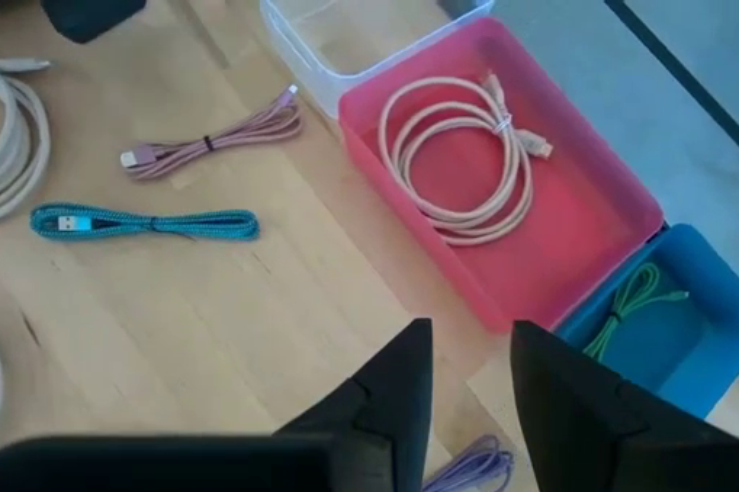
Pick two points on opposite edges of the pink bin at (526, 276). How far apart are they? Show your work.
True span ~ 19.6 cm
Edge pixels: (416, 237), (573, 106)
Apparent span = sqrt((573 - 416)**2 + (237 - 106)**2) = 204 px
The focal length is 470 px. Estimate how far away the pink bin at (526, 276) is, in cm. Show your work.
Distance from the camera = focal length * true span / apparent span = 470 * 19.6 / 204 = 45.2 cm
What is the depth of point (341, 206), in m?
0.43
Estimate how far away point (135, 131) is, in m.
0.41
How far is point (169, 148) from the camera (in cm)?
40.3
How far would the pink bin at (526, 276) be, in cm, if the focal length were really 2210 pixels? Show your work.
Distance from the camera = focal length * true span / apparent span = 2210 * 19.6 / 204 = 212.3 cm
